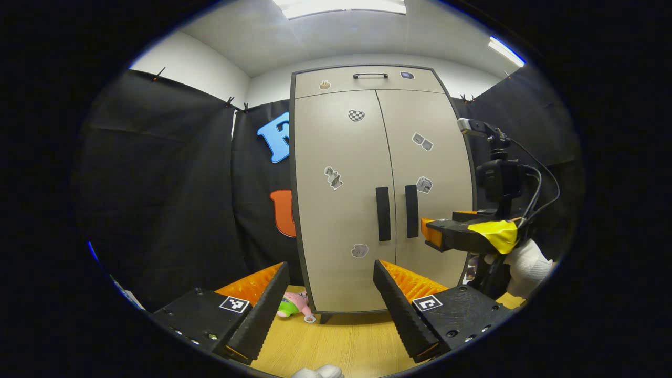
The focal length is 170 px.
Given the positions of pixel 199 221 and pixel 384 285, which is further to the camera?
pixel 199 221

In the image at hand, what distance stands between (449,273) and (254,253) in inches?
40.31

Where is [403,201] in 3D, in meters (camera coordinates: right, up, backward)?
(0.177, -0.030, -0.401)

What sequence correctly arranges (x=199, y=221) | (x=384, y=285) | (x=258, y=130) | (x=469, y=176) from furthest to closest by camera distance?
(x=258, y=130) > (x=199, y=221) > (x=469, y=176) > (x=384, y=285)

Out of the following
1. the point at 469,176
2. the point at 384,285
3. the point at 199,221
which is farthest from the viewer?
the point at 199,221

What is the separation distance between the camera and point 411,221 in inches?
15.27

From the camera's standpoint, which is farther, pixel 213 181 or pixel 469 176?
pixel 213 181

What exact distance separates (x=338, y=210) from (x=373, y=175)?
5.26 inches

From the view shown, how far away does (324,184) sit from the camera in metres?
0.418

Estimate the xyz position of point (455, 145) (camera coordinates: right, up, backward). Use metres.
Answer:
(0.348, 0.150, -0.375)

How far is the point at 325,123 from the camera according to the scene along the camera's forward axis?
421 millimetres

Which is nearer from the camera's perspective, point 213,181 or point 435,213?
point 435,213

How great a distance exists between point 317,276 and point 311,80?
2.252 ft

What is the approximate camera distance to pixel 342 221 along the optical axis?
1.354 ft

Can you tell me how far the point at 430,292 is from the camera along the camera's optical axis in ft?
0.245

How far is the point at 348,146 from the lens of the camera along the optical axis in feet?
1.359

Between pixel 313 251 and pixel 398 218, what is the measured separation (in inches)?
9.51

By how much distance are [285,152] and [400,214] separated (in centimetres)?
76.4

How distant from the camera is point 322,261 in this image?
0.419m

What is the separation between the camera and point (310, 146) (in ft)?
1.388

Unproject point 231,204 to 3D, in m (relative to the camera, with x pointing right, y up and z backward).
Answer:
(-0.609, -0.090, -0.859)

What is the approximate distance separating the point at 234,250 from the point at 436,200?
102.0cm

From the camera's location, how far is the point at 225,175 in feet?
2.736
